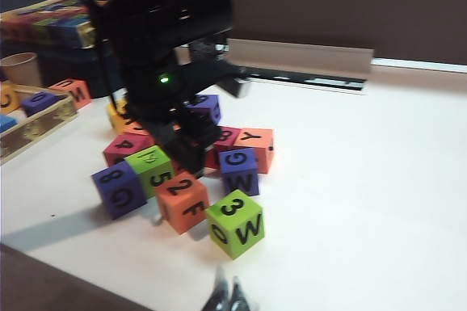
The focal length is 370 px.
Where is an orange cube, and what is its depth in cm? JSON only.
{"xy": [76, 86], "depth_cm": 77.9}
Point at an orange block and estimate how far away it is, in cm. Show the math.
Position in the image: (182, 196)
Edge pixels: (171, 180), (196, 223)
Size in the image = √((196 - 171)² + (223 - 180)²) = 50 px
Physical size ≈ 6.6 cm
Distance = focal length × physical size / size in the image = 370 × 6.6 / 50 = 48.8 cm
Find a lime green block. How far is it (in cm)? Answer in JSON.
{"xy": [236, 220], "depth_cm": 42.1}
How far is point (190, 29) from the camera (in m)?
0.336
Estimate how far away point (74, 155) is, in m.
0.650
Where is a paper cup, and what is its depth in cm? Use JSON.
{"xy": [20, 67], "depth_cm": 79.7}
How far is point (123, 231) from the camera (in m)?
0.490
